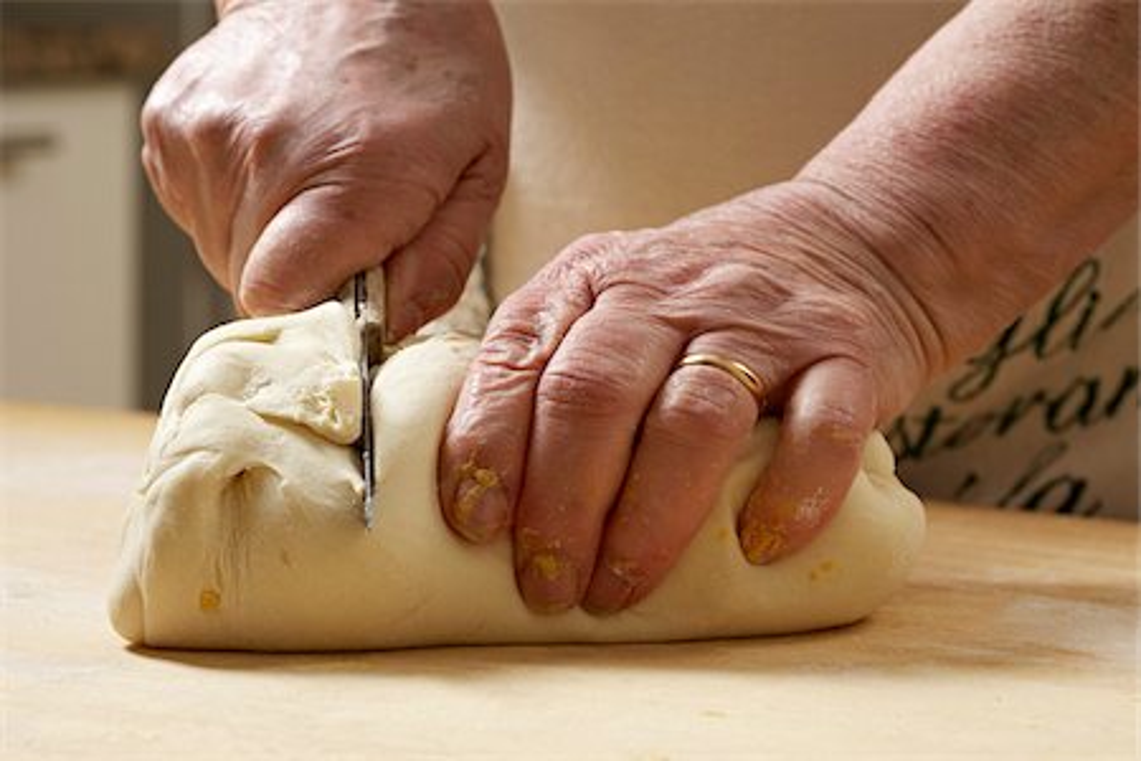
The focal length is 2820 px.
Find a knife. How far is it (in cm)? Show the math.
Location: (366, 364)
Edge pixels: (368, 272), (368, 528)
Span in the image = 528 - 272 = 256 px
True span ≈ 7.3 cm
Depth = focal length · true span / span in the image = 2820 · 7.3 / 256 = 80.4 cm
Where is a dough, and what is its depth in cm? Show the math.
Location: (409, 574)
Edge pixels: (143, 483), (903, 574)
Span in the image = √((903 - 143)² + (574 - 483)²) = 765 px
True span ≈ 18.9 cm
Depth = focal length · true span / span in the image = 2820 · 18.9 / 765 = 69.7 cm
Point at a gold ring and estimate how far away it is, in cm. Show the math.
Location: (734, 371)
Edge pixels: (685, 356), (764, 389)
Span in the image = √((764 - 685)² + (389 - 356)²) = 86 px
True span ≈ 2.1 cm
Depth = focal length · true span / span in the image = 2820 · 2.1 / 86 = 68.9 cm
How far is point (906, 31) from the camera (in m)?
0.91
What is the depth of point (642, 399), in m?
0.70
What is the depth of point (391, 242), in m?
0.82
